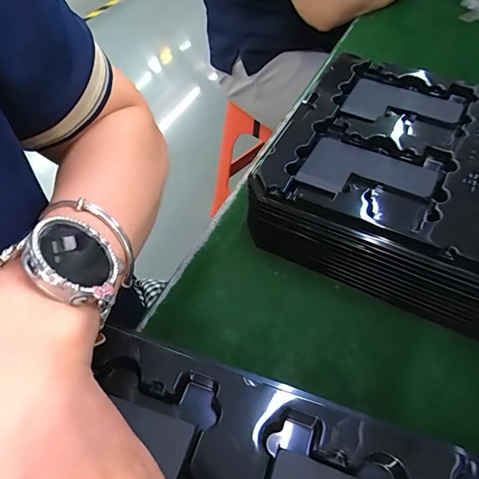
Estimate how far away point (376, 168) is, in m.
0.305
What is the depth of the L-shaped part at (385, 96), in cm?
36.3
